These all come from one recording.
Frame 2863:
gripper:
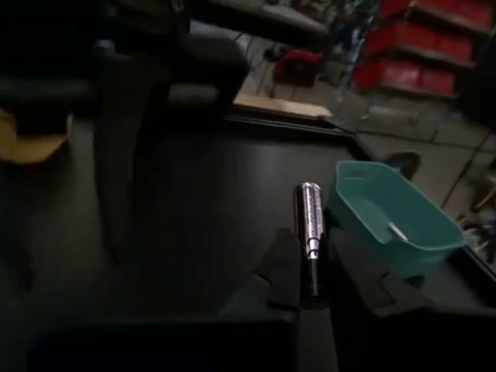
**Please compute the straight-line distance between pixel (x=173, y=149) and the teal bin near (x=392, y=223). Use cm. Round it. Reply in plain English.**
Straight line: 30 cm.

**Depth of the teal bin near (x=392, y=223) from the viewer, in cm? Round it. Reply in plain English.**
About 42 cm from the camera.

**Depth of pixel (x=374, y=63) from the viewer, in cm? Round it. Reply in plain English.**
That's 330 cm.

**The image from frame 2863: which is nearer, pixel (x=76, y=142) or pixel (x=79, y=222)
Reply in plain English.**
Pixel (x=79, y=222) is nearer.

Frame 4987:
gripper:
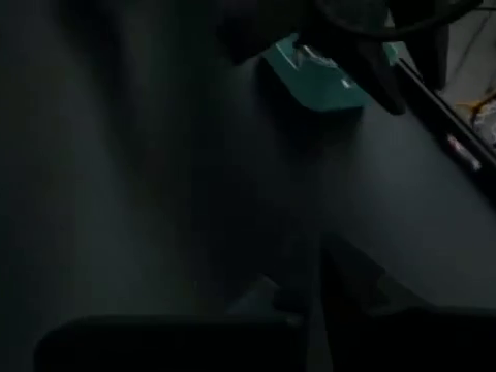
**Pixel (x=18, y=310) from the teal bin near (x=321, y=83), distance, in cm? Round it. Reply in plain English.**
Somewhere around 28 cm.

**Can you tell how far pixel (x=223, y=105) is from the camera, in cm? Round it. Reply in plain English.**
Depth: 34 cm.

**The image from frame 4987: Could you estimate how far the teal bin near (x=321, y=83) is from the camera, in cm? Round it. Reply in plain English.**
30 cm from the camera.

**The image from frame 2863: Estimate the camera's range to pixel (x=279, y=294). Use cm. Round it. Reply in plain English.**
Roughly 7 cm from the viewpoint.

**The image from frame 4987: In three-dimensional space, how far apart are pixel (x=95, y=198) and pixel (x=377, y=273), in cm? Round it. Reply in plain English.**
They're about 22 cm apart.

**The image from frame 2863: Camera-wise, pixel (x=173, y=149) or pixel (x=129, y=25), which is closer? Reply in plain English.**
The nearer one is pixel (x=129, y=25).

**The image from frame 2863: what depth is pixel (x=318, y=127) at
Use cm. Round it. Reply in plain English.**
64 cm or so.

